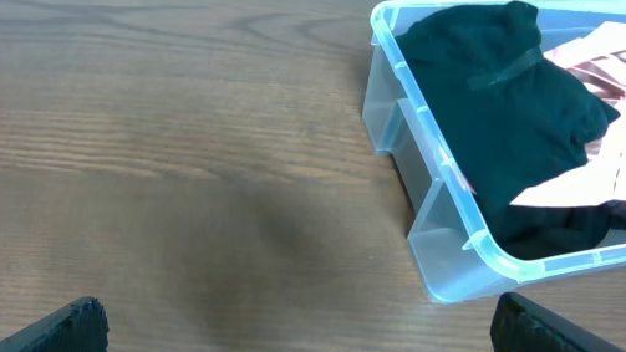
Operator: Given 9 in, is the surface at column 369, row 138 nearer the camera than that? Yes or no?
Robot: no
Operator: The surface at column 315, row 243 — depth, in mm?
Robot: approx. 388 mm
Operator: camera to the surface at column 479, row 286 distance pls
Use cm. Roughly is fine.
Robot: approx. 31 cm
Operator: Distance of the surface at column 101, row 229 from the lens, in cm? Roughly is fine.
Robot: approx. 36 cm
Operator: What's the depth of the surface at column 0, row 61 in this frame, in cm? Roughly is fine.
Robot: approx. 46 cm
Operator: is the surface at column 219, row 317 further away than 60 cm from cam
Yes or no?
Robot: no
